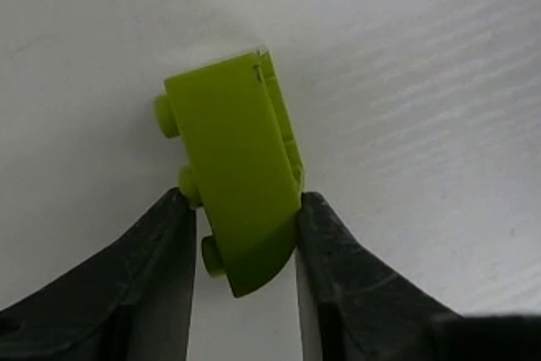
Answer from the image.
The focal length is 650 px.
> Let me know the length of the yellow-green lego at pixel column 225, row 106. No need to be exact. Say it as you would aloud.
forty-four millimetres
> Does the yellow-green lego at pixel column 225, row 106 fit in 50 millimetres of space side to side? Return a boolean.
true
